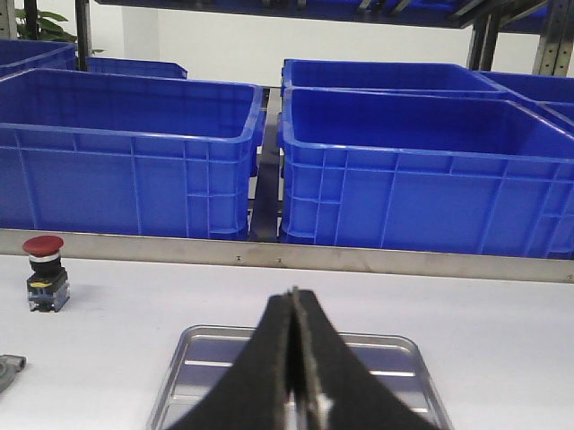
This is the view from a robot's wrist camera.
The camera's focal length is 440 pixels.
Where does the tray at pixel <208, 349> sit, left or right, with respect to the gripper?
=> left
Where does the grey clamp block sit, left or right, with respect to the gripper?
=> left
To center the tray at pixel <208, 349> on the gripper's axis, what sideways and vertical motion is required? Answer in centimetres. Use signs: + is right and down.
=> (-7.6, 20.8)
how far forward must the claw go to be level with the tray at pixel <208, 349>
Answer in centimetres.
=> 25.2
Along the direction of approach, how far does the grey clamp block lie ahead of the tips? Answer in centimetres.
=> 21.3
